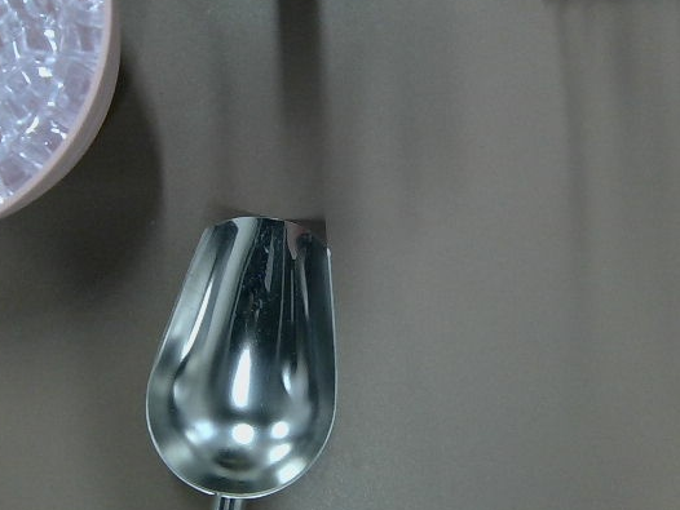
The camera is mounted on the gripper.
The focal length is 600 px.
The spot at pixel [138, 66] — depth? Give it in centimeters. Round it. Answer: 34 centimeters.
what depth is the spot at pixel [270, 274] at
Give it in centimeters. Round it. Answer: 33 centimeters.
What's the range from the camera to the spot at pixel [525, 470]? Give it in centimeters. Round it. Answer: 36 centimeters.
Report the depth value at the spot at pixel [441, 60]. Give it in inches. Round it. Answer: 14 inches.
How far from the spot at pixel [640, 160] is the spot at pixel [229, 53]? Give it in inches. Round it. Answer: 10 inches.
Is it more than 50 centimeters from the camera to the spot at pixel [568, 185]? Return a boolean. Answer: False
